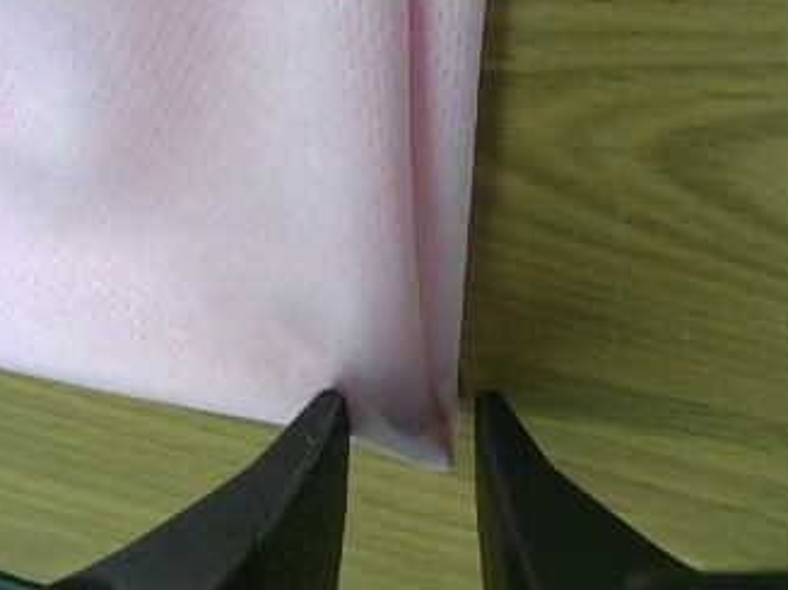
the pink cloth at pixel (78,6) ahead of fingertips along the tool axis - 2.1 cm
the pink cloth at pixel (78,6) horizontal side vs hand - left
